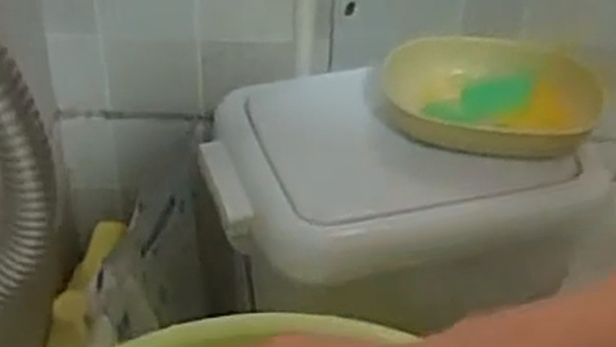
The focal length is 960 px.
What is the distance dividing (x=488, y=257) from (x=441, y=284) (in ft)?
0.119

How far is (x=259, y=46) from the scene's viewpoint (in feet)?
2.412

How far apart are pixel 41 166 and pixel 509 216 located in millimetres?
449

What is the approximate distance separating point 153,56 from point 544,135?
300mm

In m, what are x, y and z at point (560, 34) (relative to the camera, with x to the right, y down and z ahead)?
(0.301, -0.166, 1.173)

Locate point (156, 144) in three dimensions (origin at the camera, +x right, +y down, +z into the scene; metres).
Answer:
(-0.126, -0.024, 0.793)

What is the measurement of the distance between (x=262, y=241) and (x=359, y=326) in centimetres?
8.4

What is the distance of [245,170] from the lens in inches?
25.76

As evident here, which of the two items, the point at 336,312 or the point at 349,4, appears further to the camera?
the point at 349,4

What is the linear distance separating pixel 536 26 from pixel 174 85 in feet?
1.840

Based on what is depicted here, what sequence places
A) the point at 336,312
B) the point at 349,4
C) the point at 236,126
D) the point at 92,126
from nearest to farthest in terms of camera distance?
the point at 336,312 < the point at 236,126 < the point at 92,126 < the point at 349,4

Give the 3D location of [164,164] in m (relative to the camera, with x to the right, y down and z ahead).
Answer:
(-0.121, -0.008, 0.802)

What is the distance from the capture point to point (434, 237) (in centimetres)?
62.9

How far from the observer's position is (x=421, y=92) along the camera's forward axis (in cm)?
71.6

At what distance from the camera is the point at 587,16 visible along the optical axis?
1.163 metres

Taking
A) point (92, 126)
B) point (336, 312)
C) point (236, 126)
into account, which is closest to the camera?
point (336, 312)

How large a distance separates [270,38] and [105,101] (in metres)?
0.147

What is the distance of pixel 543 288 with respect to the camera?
648 mm

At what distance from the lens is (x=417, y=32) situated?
3.807ft

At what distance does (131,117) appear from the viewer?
2.549 feet

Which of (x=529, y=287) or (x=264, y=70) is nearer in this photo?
(x=529, y=287)

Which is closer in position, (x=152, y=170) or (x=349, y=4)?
(x=152, y=170)

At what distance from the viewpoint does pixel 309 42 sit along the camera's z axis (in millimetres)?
1152
